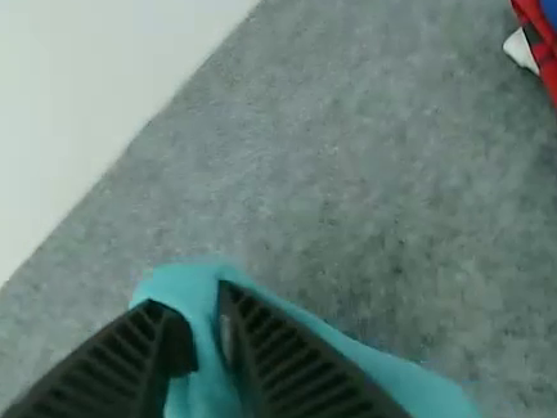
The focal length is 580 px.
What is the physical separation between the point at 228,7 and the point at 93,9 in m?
0.147

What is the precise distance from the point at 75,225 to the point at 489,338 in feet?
1.039

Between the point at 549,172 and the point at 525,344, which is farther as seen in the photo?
the point at 549,172

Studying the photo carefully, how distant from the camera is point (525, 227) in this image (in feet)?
1.138

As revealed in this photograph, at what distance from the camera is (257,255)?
1.287 ft

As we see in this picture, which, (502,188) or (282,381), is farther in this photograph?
(502,188)

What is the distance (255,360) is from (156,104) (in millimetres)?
430

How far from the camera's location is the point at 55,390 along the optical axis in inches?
3.64

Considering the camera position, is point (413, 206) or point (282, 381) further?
point (413, 206)

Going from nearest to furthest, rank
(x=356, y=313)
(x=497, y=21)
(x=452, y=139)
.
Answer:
1. (x=356, y=313)
2. (x=452, y=139)
3. (x=497, y=21)

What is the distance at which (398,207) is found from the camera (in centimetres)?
38.0

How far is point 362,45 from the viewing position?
479 mm

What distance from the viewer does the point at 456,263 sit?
0.347m

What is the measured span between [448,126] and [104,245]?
0.870 ft

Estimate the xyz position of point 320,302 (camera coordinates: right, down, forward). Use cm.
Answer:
(2.6, 5.7, 35.8)

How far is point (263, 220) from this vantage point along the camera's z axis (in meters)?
0.407

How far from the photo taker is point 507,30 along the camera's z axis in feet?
1.444

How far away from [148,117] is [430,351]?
308 mm

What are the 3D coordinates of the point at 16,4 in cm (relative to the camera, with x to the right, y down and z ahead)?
(-17.6, -13.7, 37.7)

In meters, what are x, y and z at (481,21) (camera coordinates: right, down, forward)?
(0.153, -0.142, 0.453)

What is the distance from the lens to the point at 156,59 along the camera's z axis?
48.5 centimetres

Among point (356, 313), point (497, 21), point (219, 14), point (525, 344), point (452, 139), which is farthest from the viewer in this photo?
point (219, 14)

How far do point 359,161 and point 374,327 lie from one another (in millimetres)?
124
